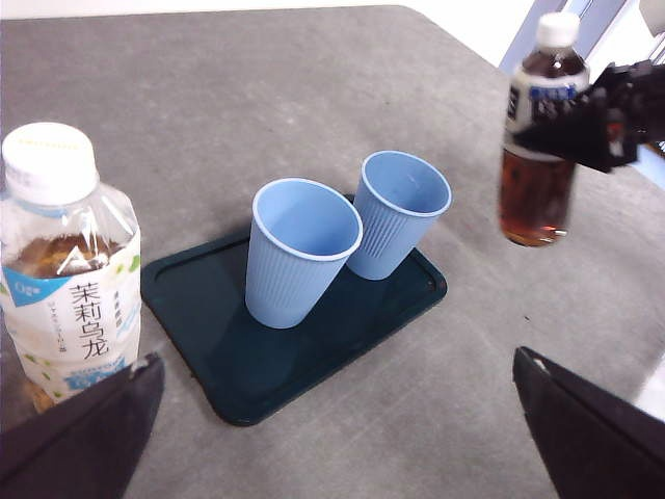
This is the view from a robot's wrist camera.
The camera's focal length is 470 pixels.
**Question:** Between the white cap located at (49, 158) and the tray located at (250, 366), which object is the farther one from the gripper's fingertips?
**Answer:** the tray

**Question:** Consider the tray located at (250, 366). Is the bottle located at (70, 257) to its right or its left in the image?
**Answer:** left

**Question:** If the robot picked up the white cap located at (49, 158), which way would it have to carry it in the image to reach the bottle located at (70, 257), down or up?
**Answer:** down

